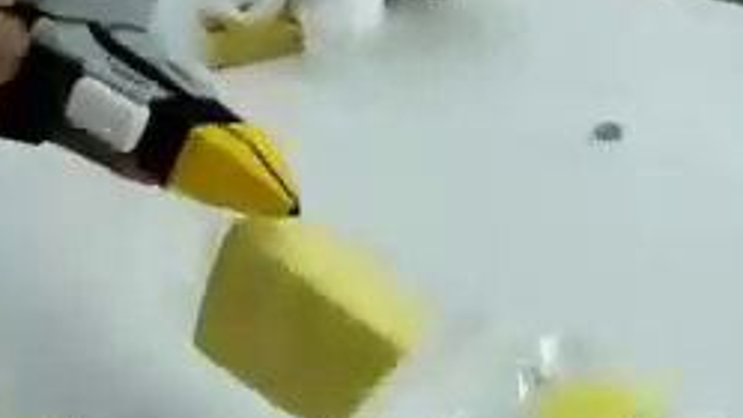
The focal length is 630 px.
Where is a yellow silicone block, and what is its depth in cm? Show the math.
Position in the image: (305, 317)
Edge pixels: (217, 260), (385, 372)
Size in pixels = √((385 - 217)² + (372 - 260)²) = 202 px
Real size ≈ 8.1 cm
Depth = focal length · real size / size in pixels = 630 · 8.1 / 202 = 25.3 cm
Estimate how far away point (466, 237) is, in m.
0.491
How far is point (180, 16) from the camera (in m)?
1.080
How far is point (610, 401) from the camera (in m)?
0.298
